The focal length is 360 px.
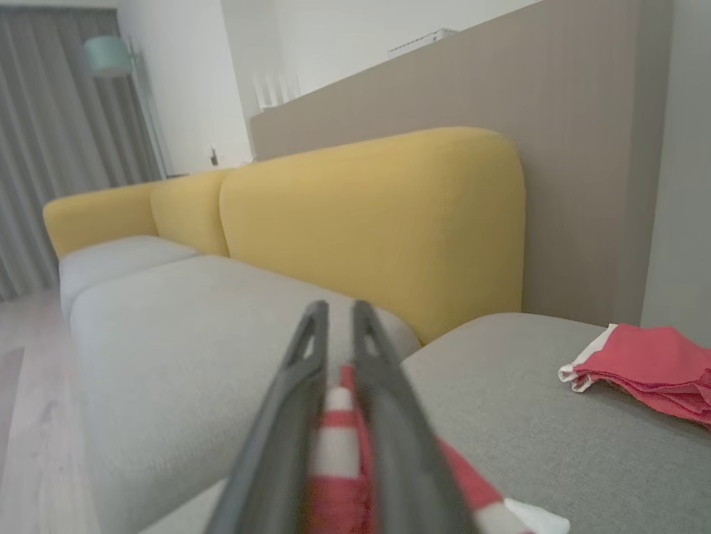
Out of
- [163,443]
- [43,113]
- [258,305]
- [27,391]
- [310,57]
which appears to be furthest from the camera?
[43,113]

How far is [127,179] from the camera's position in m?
3.07

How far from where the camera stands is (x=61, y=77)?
8.861 ft

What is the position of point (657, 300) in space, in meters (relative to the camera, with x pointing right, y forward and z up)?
(0.773, 0.935, -0.087)

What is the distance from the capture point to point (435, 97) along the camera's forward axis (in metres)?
0.96

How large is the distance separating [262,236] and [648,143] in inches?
41.13

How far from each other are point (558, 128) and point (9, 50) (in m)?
3.68

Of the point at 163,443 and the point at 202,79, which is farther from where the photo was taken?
the point at 202,79

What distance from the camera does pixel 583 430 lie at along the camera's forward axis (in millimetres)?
338

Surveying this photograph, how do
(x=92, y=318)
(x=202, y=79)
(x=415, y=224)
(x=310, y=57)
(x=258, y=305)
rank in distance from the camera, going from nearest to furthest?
(x=415, y=224) → (x=258, y=305) → (x=92, y=318) → (x=310, y=57) → (x=202, y=79)

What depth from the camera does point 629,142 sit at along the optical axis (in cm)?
68.4

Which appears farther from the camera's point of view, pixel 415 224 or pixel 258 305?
pixel 258 305

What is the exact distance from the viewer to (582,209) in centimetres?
77.6

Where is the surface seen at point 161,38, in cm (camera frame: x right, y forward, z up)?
(-123.8, 226.2, 146.2)

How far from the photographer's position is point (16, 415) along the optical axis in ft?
3.65

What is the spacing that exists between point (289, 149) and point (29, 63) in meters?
2.62

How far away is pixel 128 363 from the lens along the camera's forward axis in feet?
2.05

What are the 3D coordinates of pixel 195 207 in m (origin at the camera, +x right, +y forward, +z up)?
(-0.750, 1.663, 0.280)

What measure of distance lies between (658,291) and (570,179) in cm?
43.1

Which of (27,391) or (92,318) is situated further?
(27,391)

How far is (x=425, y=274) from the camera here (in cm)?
71.8

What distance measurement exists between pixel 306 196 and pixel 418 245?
0.39m

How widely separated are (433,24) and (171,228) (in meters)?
1.71
